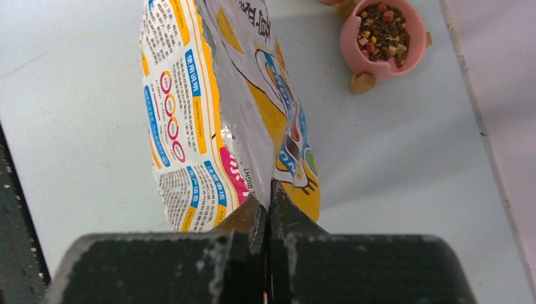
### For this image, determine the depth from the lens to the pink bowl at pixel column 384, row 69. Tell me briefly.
Approximately 38.7 cm.

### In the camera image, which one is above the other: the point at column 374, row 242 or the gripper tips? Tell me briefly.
The gripper tips appear above the point at column 374, row 242 in the camera image.

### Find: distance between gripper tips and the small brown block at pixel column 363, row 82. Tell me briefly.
Roughly 31.2 cm.

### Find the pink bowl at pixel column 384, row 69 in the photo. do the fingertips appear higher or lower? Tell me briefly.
In the photo, the fingertips appear lower than the pink bowl at pixel column 384, row 69.

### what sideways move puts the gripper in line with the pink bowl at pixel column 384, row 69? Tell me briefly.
Maybe 16.4 cm right.

